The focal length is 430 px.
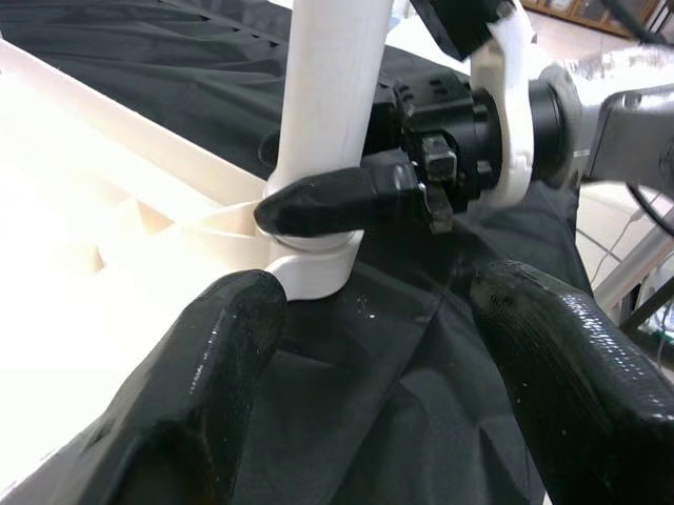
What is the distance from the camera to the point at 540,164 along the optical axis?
19.6 centimetres

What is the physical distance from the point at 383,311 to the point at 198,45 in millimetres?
318

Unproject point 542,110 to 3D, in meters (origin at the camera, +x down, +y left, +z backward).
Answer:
(-0.063, -0.088, -0.188)

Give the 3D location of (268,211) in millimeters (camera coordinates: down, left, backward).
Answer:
(-17, 31, -183)

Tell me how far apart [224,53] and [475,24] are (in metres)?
0.292

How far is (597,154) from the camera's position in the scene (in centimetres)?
18.9

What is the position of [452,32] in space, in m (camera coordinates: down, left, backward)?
(-0.087, -0.044, -0.169)

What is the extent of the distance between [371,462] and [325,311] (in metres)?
0.073

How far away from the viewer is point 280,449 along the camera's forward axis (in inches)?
6.31

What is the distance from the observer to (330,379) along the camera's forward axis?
7.29 inches

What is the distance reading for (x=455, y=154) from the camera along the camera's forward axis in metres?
0.179

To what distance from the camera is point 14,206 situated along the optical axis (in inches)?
8.39

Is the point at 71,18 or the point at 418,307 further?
the point at 71,18

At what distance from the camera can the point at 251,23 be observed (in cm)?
45.5

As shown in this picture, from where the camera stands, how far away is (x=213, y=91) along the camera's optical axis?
33.4 centimetres

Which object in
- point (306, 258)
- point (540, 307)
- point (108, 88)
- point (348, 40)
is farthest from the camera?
point (108, 88)

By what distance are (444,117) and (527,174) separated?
42 millimetres

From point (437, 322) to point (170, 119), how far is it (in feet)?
0.734

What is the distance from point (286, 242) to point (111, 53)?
0.277 meters

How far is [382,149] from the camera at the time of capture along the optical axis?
0.214 metres

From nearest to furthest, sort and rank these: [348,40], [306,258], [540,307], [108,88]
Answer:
1. [540,307]
2. [348,40]
3. [306,258]
4. [108,88]

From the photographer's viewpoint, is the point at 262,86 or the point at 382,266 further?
the point at 262,86

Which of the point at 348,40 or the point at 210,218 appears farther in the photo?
the point at 210,218
